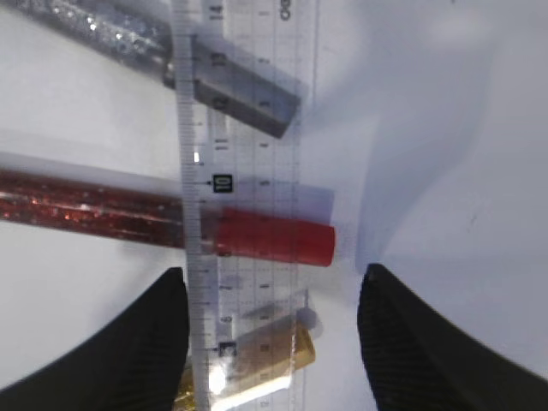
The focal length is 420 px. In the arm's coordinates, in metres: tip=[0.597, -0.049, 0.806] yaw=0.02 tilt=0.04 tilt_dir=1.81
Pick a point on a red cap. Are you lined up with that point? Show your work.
Red cap: at (274, 241)
Going straight down, the gripper lands at: (272, 277)
Gap right in the picture ≈ 0.000 m
Gap up in the picture ≈ 0.012 m
Picture right, in the arm's axes = (cos(yaw), sin(yaw)) = (cos(0.02), sin(0.02)) = (1.000, 0.020)
Picture up, in the arm's axes = (-sin(yaw), cos(yaw)) = (-0.020, 1.000)
Move = gap right · picture right + gap up · picture up = 0.000 · (1.000, 0.020) + 0.012 · (-0.020, 1.000) = (0.000, 0.012) m
New position = tip + move = (0.597, -0.049) + (0.000, 0.012) = (0.597, -0.037) m
Distance to move = √(0.000² + 0.012²) = 0.012 m
Lined up (within 0.02 m)? 0.012 < 0.02, so yes
